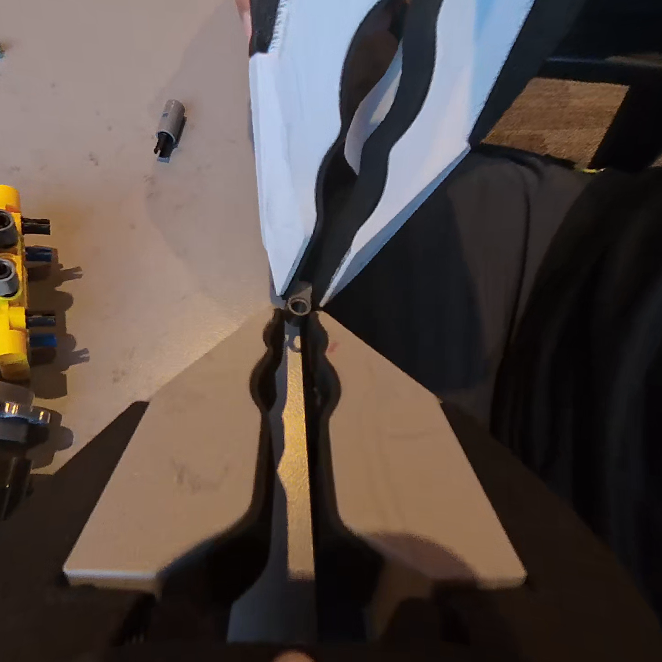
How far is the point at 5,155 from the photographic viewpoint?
181 millimetres

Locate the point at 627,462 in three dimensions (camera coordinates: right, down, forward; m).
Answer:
(0.112, 0.051, 0.183)

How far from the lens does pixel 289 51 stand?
4.54 inches

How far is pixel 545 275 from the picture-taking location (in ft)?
0.907

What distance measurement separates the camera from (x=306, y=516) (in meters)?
0.144

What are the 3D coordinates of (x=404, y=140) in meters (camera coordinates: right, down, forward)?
(0.019, -0.051, 0.132)

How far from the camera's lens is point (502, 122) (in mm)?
1123

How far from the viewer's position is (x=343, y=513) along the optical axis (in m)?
0.071

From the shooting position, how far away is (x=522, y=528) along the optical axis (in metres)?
0.071

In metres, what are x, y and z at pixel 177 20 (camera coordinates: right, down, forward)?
(-0.070, -0.139, 0.216)

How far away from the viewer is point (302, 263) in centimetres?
14.0

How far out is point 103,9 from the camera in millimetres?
214
